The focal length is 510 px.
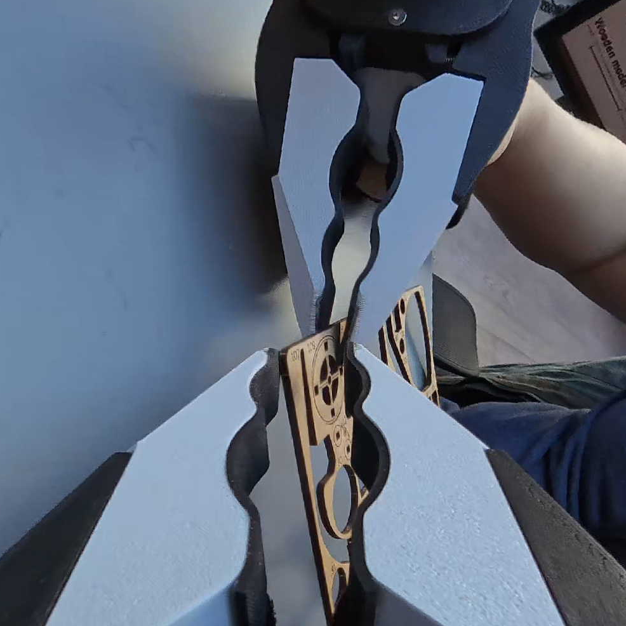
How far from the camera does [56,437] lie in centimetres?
13.9

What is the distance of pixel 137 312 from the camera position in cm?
16.9

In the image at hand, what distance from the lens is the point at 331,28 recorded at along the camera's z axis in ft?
0.631

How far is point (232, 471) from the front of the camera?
89 mm

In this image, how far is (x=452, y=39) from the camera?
0.186 metres

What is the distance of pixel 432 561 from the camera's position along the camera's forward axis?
68 millimetres

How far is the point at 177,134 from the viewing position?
0.202 metres

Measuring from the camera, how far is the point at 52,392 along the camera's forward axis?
14.2 cm

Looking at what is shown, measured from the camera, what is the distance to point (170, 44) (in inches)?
8.31
